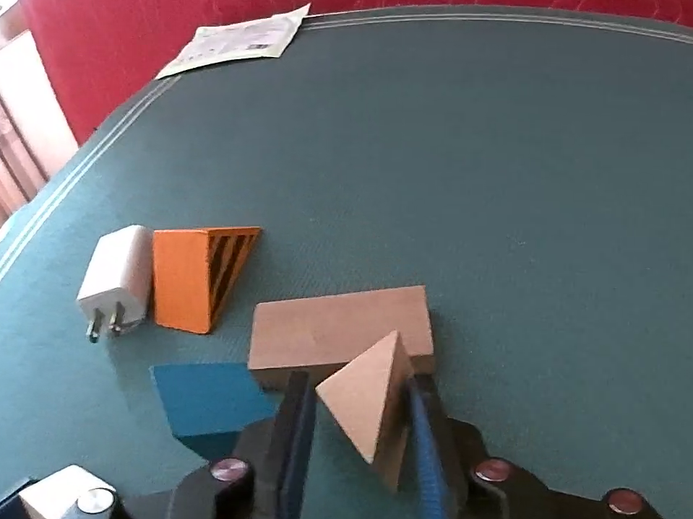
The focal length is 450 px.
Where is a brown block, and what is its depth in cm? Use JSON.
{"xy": [318, 334], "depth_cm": 14.2}
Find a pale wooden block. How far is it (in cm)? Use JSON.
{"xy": [49, 497], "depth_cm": 11.0}
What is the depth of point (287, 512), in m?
0.07
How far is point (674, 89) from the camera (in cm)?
21.9
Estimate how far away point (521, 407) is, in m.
0.13
